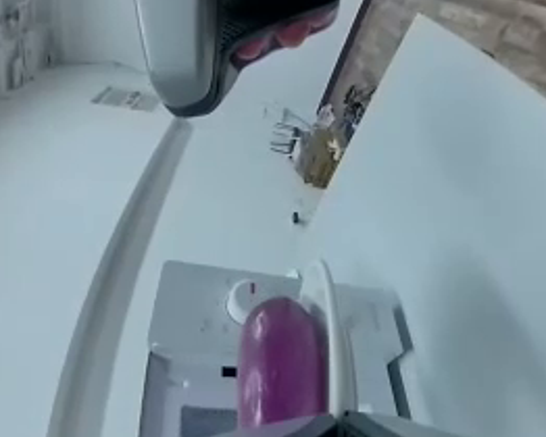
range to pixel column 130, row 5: 9.3 feet
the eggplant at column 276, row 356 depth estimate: 0.5 feet
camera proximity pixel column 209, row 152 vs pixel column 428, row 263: Pixel column 428, row 263
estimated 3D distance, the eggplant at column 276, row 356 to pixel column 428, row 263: 0.7 feet
